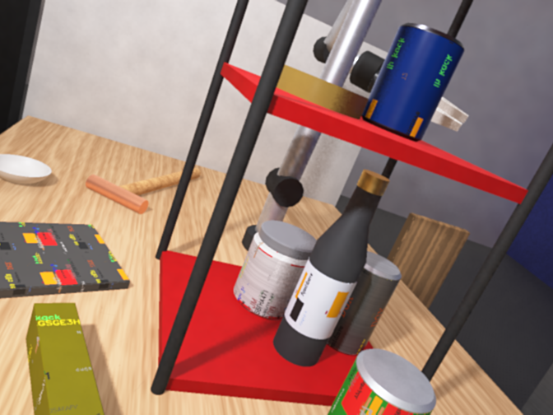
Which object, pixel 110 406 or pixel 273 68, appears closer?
pixel 273 68

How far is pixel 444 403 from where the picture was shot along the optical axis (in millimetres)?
557

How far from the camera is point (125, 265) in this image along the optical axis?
58.3cm

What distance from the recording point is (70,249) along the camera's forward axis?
55.0cm

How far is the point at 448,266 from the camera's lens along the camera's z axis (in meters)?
1.944

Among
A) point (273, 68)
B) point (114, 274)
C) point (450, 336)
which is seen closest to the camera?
point (273, 68)

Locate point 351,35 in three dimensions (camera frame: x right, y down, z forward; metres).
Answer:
(0.116, -0.263, 0.662)

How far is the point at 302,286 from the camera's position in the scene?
0.483m

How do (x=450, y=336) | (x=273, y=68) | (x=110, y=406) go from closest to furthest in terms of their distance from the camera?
1. (x=273, y=68)
2. (x=110, y=406)
3. (x=450, y=336)

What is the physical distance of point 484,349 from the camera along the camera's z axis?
86.86 inches

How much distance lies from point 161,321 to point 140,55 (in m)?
0.751

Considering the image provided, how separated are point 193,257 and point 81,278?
17.3cm

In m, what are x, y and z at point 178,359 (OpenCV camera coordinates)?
(-0.098, 0.152, 0.434)

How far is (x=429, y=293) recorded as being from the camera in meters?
1.983

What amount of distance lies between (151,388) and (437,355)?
0.304 metres

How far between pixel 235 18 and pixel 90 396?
432mm

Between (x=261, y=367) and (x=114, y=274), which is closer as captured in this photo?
(x=261, y=367)

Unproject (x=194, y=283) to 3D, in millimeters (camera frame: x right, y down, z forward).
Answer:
(-69, 64, 366)

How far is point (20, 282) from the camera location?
45.9cm

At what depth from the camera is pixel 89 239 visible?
0.588 meters

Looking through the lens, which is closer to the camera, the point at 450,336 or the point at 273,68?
the point at 273,68

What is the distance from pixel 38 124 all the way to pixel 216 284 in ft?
2.169

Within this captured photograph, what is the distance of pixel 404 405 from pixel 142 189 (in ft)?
2.007
